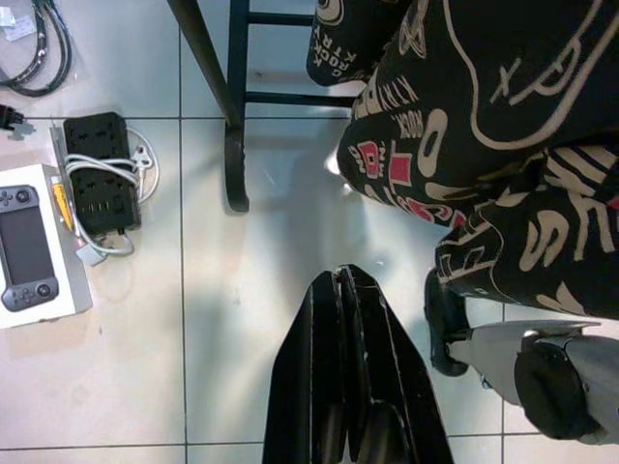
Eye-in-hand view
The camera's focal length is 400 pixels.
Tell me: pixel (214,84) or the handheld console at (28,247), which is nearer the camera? pixel (214,84)
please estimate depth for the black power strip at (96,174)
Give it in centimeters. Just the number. 62.2
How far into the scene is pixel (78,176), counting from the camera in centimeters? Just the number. 61.9
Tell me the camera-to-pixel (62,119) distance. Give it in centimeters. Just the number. 65.4
